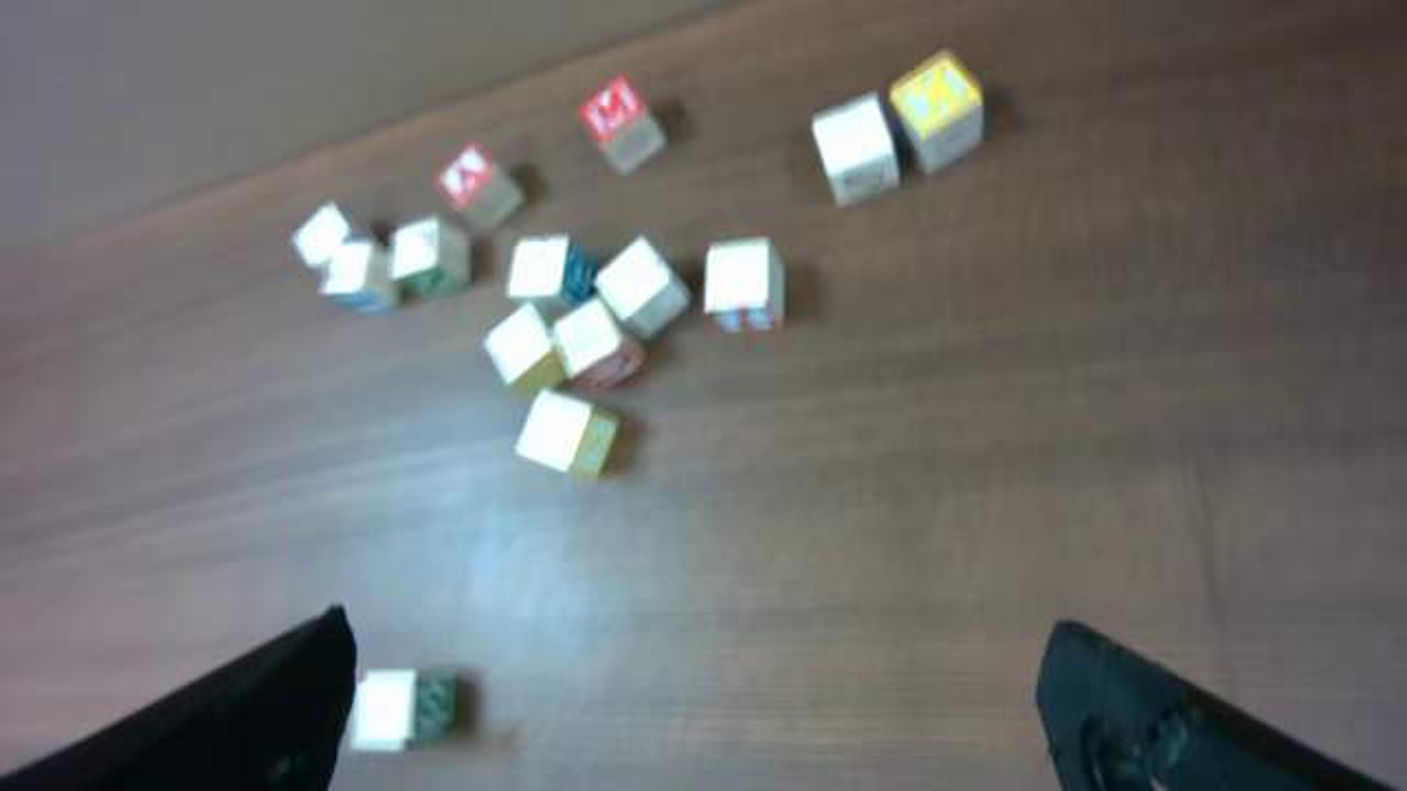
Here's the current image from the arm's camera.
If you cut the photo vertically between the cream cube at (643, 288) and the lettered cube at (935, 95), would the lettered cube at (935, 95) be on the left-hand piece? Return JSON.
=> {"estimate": "no"}
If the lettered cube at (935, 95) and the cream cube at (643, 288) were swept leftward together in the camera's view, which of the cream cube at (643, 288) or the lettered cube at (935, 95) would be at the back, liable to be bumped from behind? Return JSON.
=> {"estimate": "the lettered cube"}
